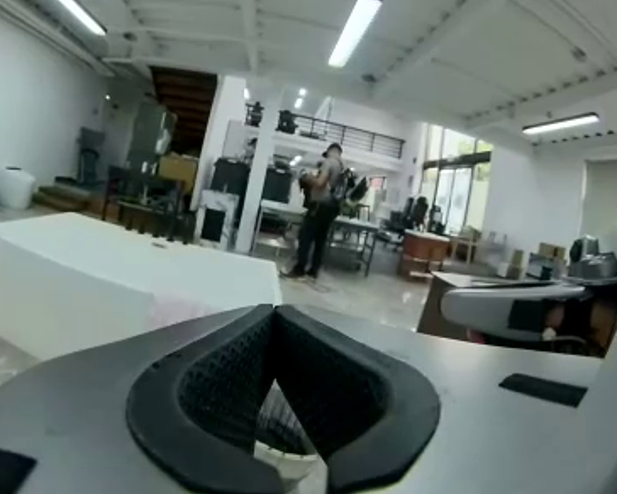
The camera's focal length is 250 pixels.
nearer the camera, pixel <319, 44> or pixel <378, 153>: pixel <319, 44>
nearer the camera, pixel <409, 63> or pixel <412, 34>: pixel <412, 34>
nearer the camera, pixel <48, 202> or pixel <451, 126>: pixel <48, 202>
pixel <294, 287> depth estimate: 294 cm
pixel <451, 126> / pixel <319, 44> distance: 284 cm
